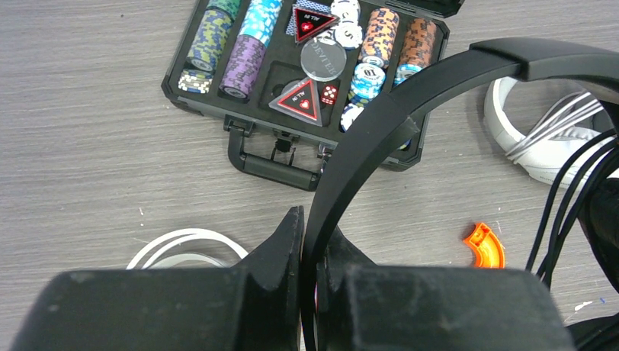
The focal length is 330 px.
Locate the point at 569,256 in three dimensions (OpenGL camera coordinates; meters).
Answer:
(0.358, -0.111, -0.442)

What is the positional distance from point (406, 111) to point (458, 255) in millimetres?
421

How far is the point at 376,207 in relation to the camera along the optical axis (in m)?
0.444

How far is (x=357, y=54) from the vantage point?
0.424m

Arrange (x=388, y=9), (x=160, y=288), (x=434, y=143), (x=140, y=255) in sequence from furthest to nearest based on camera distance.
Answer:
(x=434, y=143) → (x=388, y=9) → (x=140, y=255) → (x=160, y=288)

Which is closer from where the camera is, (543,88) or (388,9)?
(388,9)

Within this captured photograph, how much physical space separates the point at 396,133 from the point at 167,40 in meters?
0.492

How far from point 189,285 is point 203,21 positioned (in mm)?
444

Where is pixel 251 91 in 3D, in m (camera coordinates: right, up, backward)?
(-0.071, 0.104, -0.409)

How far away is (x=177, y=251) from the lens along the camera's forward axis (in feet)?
1.393

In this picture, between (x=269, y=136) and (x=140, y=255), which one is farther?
(x=269, y=136)

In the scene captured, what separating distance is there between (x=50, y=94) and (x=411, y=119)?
54.4 cm

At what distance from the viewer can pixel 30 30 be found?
0.468 metres

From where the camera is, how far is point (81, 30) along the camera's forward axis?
1.546 feet

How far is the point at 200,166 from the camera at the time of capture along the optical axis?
17.48 inches

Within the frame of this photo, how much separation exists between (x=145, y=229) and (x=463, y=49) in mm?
519

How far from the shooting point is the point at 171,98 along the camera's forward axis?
0.408m

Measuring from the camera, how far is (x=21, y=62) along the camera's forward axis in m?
0.459

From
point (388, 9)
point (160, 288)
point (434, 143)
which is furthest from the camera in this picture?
point (434, 143)

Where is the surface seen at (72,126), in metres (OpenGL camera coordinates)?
(-0.320, 0.067, -0.447)

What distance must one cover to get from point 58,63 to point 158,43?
0.140 meters

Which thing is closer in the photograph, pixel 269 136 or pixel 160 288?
pixel 160 288

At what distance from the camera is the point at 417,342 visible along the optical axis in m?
0.029
